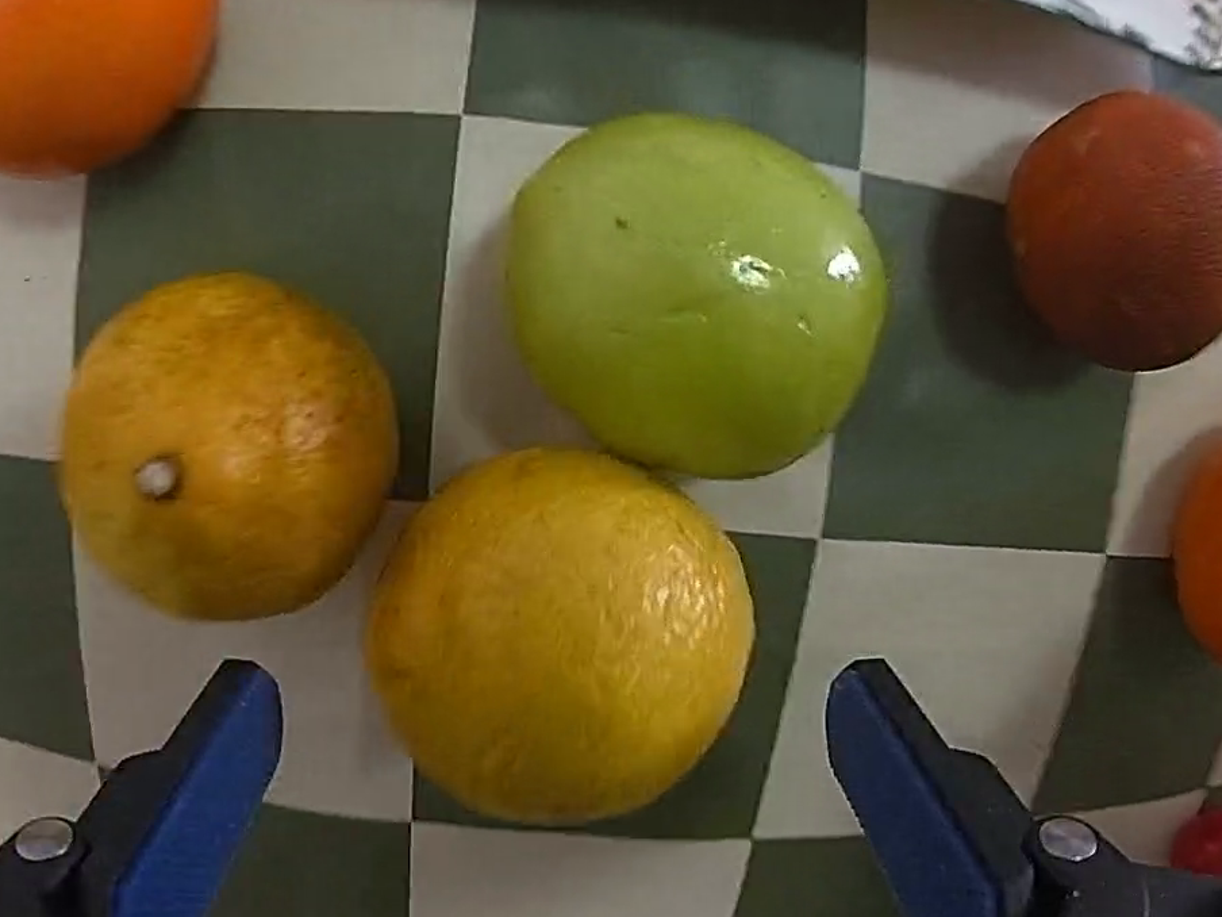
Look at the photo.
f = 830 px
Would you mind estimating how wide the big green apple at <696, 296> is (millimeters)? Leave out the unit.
52
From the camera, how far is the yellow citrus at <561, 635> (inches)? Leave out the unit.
3.9
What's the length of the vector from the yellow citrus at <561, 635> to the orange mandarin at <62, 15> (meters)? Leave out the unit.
0.111
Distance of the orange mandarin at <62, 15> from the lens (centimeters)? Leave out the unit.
9.3
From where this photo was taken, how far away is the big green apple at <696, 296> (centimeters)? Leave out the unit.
9.7
